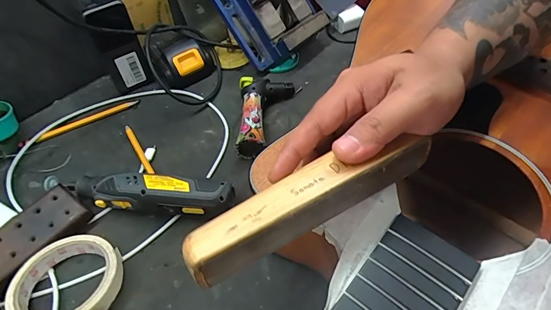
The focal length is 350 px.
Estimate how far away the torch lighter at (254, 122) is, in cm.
45.3
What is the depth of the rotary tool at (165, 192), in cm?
38.3
